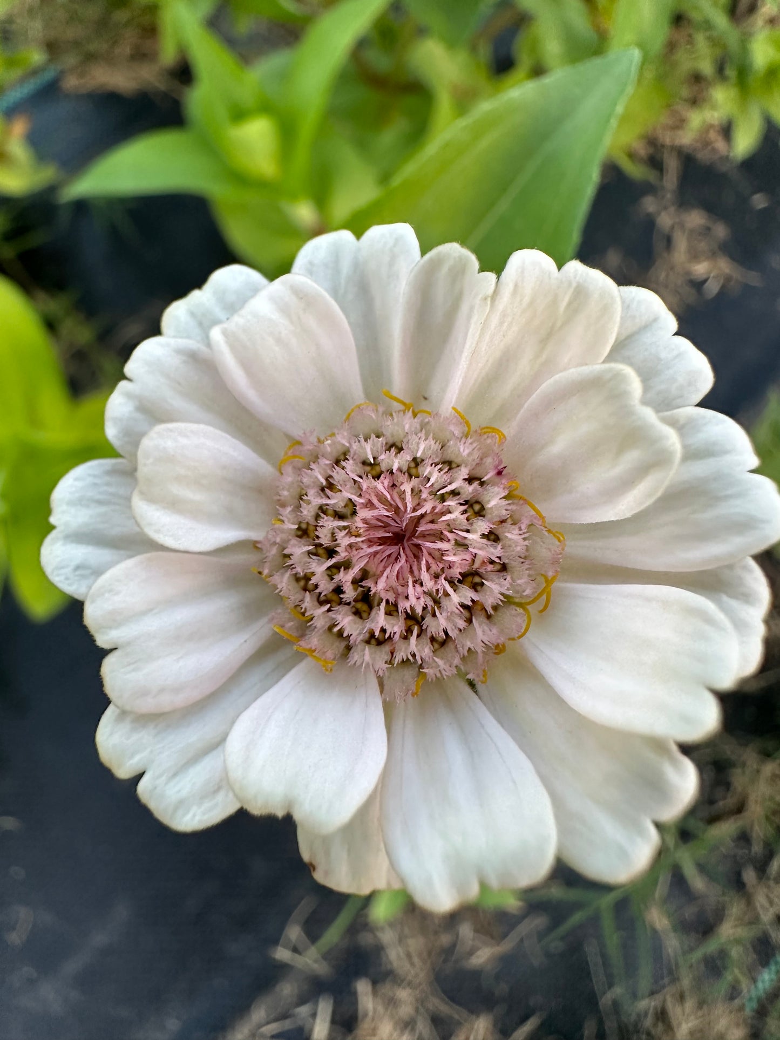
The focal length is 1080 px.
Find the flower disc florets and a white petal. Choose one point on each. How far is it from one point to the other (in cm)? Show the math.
Flower disc florets: at (406, 548), depth ≈ 10.4 cm
White petal: at (461, 800), depth ≈ 9.5 cm
Offset in the image plane ≈ 2.2 cm
Depth offset = 10.4 − 9.5 = 0.9 cm
Distance = √(offset in the image plane² + depth offset²) = √(2.2² + 0.9²) = 2.4 cm
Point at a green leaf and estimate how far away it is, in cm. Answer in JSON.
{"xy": [515, 167], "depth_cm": 12.1}
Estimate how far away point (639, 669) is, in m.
0.092
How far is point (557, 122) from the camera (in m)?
0.118
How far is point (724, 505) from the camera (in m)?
0.092
